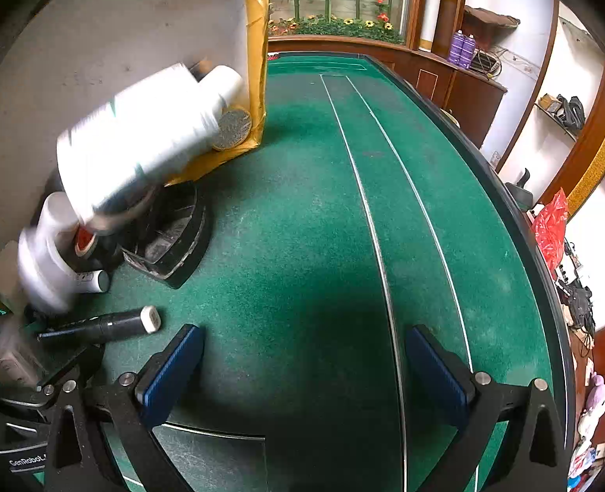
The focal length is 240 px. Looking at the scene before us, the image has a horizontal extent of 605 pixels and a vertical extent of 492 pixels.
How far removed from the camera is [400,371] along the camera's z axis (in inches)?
3.88

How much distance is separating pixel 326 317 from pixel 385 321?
3.0cm

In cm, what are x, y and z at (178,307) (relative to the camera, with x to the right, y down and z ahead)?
(-6.9, 3.3, 11.8)

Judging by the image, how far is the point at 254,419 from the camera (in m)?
0.087

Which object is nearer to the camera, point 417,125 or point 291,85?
point 417,125

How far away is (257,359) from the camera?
104 millimetres

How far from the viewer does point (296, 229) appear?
146 mm

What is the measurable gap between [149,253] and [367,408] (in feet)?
0.463

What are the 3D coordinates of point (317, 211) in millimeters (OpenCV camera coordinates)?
(9, -22, 155)

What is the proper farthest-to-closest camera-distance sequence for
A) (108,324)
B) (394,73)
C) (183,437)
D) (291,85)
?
(394,73) → (291,85) → (108,324) → (183,437)

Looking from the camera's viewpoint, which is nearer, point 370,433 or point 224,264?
point 370,433

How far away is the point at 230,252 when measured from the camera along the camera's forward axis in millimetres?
138

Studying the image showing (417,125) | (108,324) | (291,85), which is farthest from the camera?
(291,85)

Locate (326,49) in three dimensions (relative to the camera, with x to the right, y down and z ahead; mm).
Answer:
(115, -956, 883)

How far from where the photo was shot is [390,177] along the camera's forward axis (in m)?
0.175

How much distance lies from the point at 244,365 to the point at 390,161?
186 mm

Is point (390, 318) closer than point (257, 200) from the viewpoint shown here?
Yes

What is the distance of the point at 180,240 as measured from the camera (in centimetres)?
11.5

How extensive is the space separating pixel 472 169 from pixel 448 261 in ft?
0.418

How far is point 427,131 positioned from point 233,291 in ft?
0.847

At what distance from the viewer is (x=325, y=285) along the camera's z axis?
12.6 cm

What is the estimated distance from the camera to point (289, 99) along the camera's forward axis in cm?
26.5

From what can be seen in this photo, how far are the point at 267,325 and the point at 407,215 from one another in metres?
0.114
